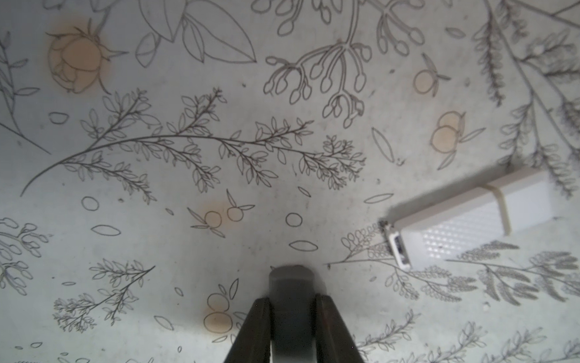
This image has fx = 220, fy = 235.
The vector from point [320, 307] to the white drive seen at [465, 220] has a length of 5.9 cm.
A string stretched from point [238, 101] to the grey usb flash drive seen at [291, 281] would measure 6.5 cm.
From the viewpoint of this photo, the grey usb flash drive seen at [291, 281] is 8.6 cm away.
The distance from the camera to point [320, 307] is 8.4 cm.
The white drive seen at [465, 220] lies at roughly 7.7 cm from the camera.
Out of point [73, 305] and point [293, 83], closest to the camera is point [293, 83].
